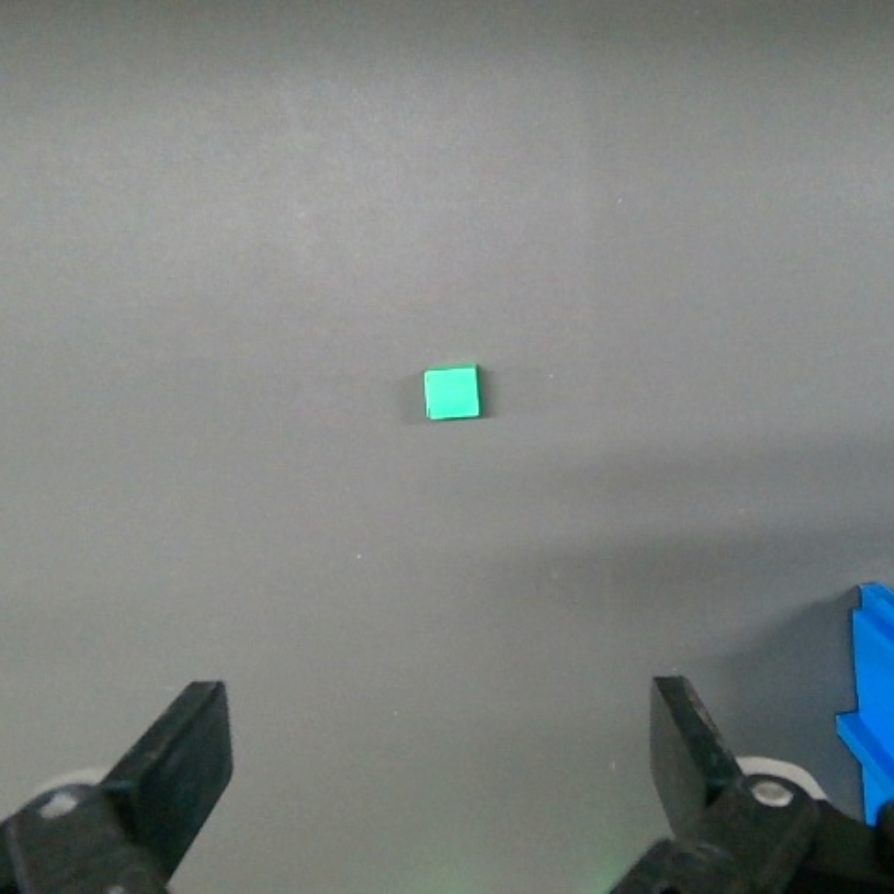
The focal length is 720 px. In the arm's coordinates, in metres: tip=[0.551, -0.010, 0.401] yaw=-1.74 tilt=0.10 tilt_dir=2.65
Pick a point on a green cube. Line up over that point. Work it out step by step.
Green cube: pixel (451, 386)
Spot straight below the gripper: (492, 437)
Gap right in the image ≈ -0.029 m
Gap up in the image ≈ 0.042 m
Image right, in the arm's axes = (cos(yaw), sin(yaw)) = (cos(-1.74), sin(-1.74)) = (-0.168, -0.986)
Image up, in the arm's axes = (-sin(yaw), cos(yaw)) = (0.986, -0.168)
Move = gap right · image right + gap up · image up = -0.029 · (-0.168, -0.986) + 0.042 · (0.986, -0.168) = (0.046, 0.022) m
New position = tip + move = (0.551, -0.010) + (0.046, 0.022) = (0.597, 0.012) m
Length of the move = √(0.046² + 0.022²) = 0.051 m
Lined up to begin with (within 0.02 m)? 0.051 ≥ 0.02, so no
